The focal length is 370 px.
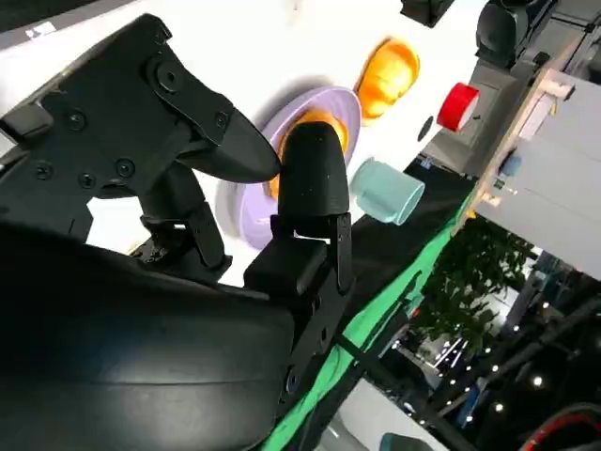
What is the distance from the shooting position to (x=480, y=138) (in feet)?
6.969

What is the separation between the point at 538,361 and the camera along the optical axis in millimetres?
4303

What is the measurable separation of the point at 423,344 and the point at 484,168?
8.969ft

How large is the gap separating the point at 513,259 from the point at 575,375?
65.52 inches

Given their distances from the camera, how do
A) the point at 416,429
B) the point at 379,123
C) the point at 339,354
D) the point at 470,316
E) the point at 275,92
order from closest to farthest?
1. the point at 275,92
2. the point at 379,123
3. the point at 339,354
4. the point at 416,429
5. the point at 470,316

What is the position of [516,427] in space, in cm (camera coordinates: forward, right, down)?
(426.5, 253.0, 232.4)

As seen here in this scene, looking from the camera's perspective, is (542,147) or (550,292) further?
(550,292)

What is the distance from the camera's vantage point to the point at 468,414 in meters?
4.547

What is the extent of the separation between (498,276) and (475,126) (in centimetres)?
226.4

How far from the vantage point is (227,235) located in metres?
0.377

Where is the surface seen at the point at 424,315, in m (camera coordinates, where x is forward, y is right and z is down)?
(4.185, 1.411, 0.982)

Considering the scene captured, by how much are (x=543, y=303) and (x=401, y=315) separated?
3822 millimetres

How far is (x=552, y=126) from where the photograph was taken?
76.90 inches

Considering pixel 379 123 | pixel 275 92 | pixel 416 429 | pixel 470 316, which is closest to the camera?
pixel 275 92

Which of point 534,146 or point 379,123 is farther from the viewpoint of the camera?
point 534,146

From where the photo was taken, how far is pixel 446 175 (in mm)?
1269

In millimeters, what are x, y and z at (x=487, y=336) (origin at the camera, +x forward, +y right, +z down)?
(4185, 2139, 1236)

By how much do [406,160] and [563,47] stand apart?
4.940 feet

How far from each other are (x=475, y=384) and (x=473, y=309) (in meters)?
1.214

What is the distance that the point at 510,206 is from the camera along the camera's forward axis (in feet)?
7.831

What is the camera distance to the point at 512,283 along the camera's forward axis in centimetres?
379.8

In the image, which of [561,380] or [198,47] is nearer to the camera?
[198,47]

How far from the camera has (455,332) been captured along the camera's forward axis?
13.428 ft
